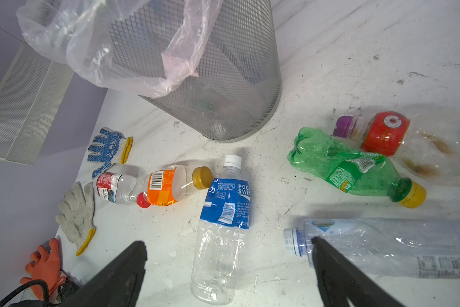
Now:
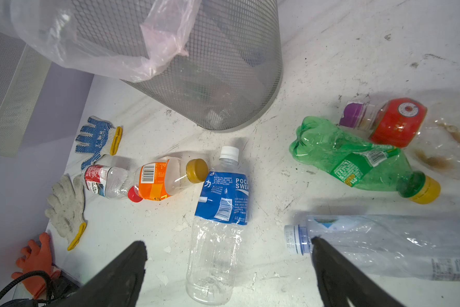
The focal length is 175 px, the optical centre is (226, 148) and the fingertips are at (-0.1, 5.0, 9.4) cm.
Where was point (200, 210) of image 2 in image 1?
[205, 214]
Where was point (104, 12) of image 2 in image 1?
[134, 44]
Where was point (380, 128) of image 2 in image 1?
[368, 138]
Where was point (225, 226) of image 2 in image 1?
[228, 229]
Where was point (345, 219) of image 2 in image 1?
[341, 222]
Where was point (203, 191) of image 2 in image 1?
[207, 197]
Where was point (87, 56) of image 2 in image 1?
[118, 78]
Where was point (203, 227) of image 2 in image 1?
[207, 230]
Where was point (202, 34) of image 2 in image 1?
[210, 59]
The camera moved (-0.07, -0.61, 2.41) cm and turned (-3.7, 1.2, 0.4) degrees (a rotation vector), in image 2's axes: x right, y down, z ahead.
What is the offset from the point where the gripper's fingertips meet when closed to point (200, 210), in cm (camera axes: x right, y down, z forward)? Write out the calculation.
Same point in image 1: (205, 214)
Lens distortion: small
With the camera's turn undone = (205, 214) rotated by (3.7, -1.2, -0.4) degrees = (202, 202)
Parallax in y = 202 − 210 = -8 px, too small to triangulate
Depth by eye ≈ 26.8 cm
Right of the camera ≈ -3.9 cm
Down from the camera ≈ 8.9 cm
From the fingertips = (right, down, depth) − fingertips = (-3.9, 8.9, 26.8) − (-0.1, 5.0, 9.4) = (-3.8, 3.9, 17.4) cm
Between the fingers? no
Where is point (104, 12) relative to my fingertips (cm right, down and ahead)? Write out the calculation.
Same point in image 1: (134, 44)
Lens distortion: small
With the camera's turn undone = (134, 44) rotated by (3.7, -1.2, -0.4) degrees = (124, 27)
Parallax in x = 124 − 104 = 20 px
Pixels from centre = 124 − 226 = -102 px
Depth = (focal length × move right − pixels from centre × move ahead) ÷ parallax = (175 × (-0.07) − (-102) × 2.41) ÷ 20 = (-12.25 − (-245.82)) ÷ 20 = 233.57 ÷ 20 = 11.7 cm
Right of the camera ≈ -8.2 cm
Down from the camera ≈ -8.5 cm
From the fingertips = (right, down, depth) − fingertips = (-8.2, -8.5, 11.7) − (-0.1, 5.0, 9.4) = (-8.1, -13.5, 2.3) cm
Between the fingers? no
